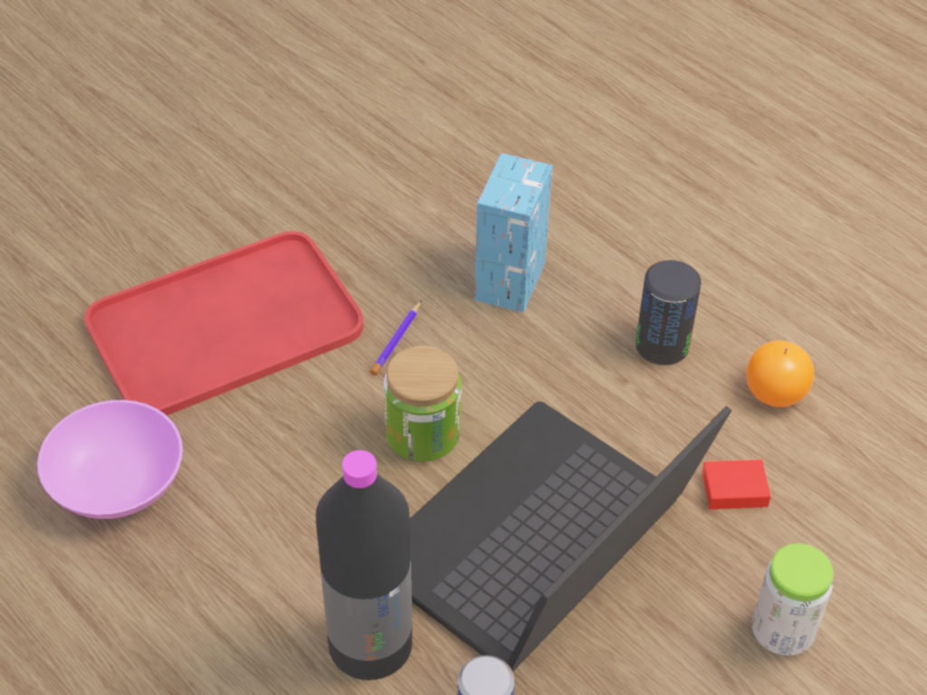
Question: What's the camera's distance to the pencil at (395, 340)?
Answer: 1.91 m

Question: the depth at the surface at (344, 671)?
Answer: 1.62 m

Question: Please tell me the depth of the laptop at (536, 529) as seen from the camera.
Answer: 1.72 m

